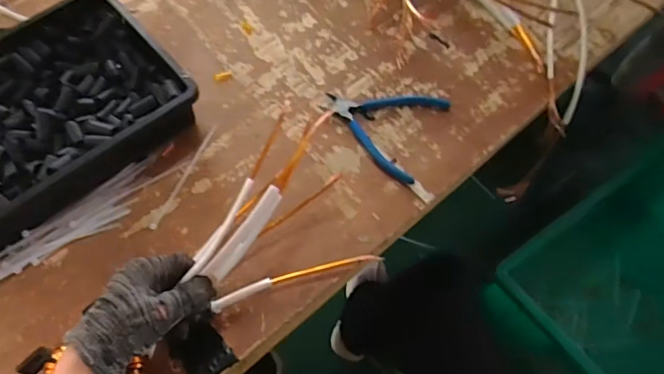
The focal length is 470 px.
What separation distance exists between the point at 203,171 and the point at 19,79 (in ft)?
0.852

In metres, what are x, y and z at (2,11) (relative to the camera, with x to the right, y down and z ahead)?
(-0.488, -0.261, 0.652)

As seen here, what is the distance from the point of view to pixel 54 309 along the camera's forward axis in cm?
46.0

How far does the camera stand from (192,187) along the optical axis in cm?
52.6

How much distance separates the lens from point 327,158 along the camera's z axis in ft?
1.794

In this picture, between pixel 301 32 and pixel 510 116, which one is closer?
pixel 510 116

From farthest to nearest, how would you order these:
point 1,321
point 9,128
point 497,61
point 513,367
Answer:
point 513,367 → point 497,61 → point 9,128 → point 1,321

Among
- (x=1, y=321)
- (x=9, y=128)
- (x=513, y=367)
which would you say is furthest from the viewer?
(x=513, y=367)

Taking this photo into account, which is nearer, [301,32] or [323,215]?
[323,215]

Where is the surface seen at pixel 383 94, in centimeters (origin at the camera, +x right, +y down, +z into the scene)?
(6.2, -11.5, 59.1)

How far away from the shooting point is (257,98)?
0.588 meters

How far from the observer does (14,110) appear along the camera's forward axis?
511mm

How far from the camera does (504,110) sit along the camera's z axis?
0.575 m

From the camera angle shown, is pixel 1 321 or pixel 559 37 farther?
pixel 559 37

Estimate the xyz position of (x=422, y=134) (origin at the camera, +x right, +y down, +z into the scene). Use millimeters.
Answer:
(105, -62, 562)

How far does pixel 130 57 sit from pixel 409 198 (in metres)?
0.385

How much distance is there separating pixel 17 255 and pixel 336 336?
30.20 inches

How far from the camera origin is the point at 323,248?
48.4 centimetres

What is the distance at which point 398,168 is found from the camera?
53.1 centimetres

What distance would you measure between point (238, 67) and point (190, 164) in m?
0.154

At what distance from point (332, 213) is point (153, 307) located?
22.1 cm

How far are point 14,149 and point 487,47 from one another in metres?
0.584

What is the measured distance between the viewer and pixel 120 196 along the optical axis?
20.31 inches
